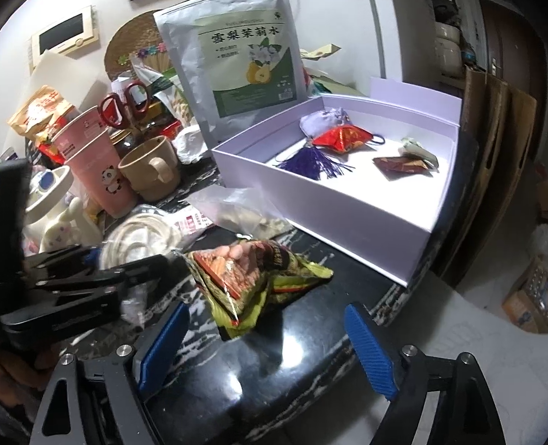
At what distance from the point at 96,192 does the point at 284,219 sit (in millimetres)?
282

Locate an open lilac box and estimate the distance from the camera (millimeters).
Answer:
(308, 210), 177 millimeters

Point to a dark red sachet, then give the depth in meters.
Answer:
[400, 166], 0.223 meters

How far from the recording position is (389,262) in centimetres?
14.6

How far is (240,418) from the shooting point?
0.102 m

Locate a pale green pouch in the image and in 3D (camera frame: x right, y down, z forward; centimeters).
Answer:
(418, 151), at (16.8, -8.5, 21.4)

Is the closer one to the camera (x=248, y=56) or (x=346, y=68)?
(x=248, y=56)

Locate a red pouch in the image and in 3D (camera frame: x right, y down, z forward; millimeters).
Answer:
(341, 138), at (84, -104, 257)

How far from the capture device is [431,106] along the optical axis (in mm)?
352

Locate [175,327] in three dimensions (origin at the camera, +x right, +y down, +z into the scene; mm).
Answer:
(-43, 46, 85)

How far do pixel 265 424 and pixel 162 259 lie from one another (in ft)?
0.478

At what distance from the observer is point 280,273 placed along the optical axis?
14.7 cm

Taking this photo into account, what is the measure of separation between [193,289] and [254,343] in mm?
76

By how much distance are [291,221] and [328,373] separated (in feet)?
0.437

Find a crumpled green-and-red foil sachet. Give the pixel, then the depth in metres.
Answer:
(257, 280), 0.126 metres

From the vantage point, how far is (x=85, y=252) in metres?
0.147

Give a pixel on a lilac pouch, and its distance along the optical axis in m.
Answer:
(323, 118), 0.290 m

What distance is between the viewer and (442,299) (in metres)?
0.356

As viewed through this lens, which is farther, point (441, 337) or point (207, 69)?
point (441, 337)

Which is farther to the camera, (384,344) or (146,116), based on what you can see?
(146,116)

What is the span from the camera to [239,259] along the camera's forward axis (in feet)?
0.404

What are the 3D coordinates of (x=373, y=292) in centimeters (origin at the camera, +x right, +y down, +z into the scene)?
(7.4, 5.0, 14.9)

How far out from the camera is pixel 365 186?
0.739 ft
